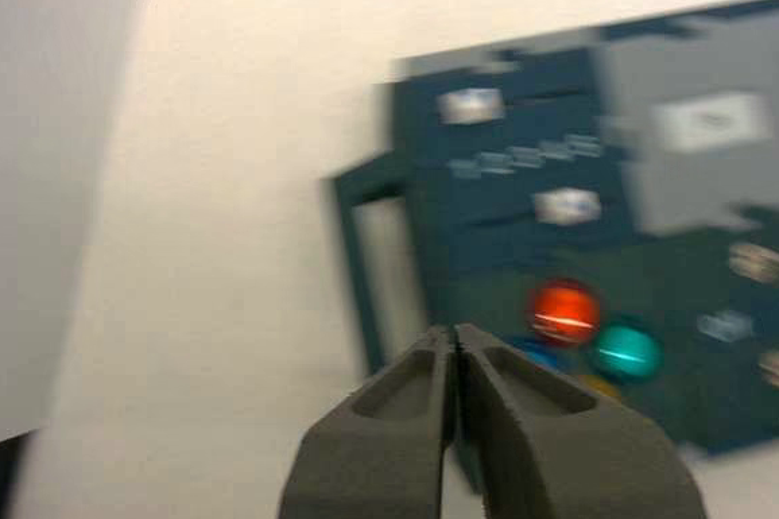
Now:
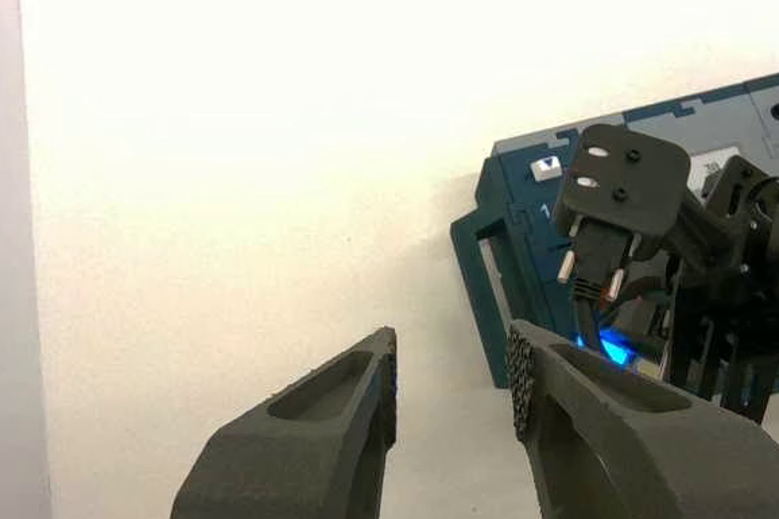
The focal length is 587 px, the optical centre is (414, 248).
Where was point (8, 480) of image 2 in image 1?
[65, 185]
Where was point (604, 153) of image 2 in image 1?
moved
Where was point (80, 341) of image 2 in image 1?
[194, 62]
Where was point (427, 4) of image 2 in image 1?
out of view
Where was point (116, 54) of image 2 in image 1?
out of view
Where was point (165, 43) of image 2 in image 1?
out of view
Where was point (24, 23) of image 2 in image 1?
out of view
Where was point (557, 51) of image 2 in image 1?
out of view
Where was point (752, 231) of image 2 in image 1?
moved
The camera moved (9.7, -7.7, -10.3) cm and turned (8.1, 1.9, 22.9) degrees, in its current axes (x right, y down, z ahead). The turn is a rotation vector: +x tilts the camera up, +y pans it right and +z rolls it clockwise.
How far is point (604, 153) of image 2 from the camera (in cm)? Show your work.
Match in image 1: it moved, so can't triangulate
Depth ≈ 23.6 cm
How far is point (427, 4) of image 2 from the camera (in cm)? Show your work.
Match in image 1: out of view, so can't triangulate
Depth ≈ 55.6 cm
